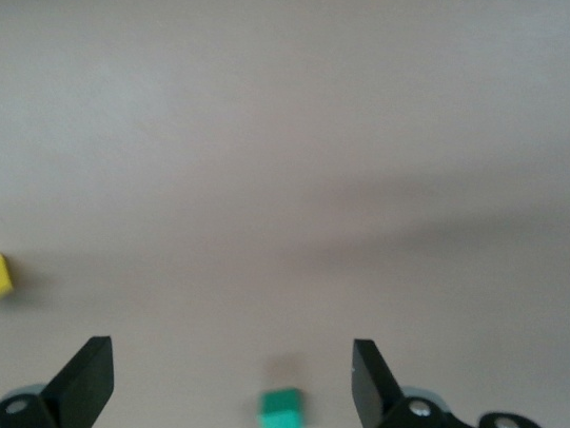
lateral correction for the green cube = right
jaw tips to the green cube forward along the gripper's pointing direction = 33.0 cm
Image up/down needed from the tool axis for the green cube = down
